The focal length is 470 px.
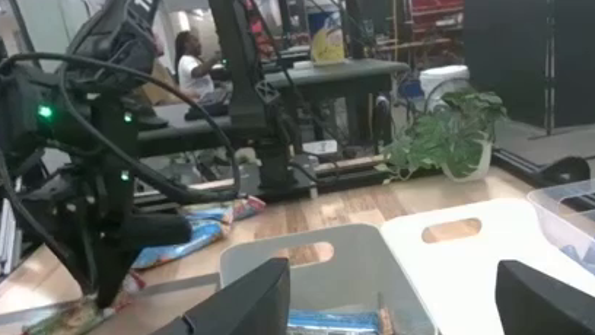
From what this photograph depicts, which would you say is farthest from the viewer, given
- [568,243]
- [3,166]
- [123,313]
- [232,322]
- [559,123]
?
[559,123]

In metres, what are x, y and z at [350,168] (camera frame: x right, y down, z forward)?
(0.096, 0.002, 0.831)

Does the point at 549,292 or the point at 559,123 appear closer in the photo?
the point at 549,292

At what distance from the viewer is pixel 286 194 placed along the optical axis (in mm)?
764

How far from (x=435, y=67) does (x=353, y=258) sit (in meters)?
3.456

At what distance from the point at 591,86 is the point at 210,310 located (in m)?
3.855

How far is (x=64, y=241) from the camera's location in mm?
463

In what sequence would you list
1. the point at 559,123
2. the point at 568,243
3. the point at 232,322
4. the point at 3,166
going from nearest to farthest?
the point at 232,322, the point at 568,243, the point at 3,166, the point at 559,123

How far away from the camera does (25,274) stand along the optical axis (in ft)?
2.099

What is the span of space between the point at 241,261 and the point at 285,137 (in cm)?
36.4

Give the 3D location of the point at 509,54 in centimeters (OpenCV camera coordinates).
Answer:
(161.3, -85.9, 347.2)

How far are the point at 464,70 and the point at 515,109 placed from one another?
20.05 inches

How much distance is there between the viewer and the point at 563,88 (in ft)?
10.915

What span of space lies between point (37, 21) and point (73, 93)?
11.765 feet

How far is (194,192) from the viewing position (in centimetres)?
76.9

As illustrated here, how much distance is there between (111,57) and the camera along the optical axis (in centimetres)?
48.8

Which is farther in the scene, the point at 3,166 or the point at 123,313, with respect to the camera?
the point at 123,313

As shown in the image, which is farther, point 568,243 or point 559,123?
point 559,123

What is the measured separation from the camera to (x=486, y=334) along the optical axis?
363mm

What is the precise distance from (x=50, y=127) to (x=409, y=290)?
0.328 meters

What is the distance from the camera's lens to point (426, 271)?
0.433 metres

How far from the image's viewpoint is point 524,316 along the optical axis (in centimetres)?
8.6

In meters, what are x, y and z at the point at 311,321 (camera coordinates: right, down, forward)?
(0.012, 0.129, 0.390)
